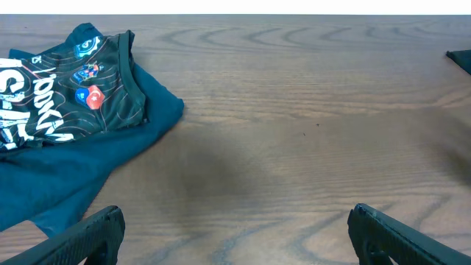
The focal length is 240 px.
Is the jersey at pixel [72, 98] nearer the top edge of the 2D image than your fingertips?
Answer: yes
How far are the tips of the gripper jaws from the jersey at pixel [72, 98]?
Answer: ~13.2 inches
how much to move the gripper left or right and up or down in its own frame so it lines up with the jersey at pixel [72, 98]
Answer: left by 9.0 inches; down by 1.1 inches
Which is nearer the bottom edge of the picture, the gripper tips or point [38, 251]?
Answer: point [38, 251]
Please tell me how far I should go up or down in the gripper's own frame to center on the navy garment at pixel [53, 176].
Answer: down by 4.0 inches
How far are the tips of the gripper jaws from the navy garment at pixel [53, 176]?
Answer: ~11.7 inches
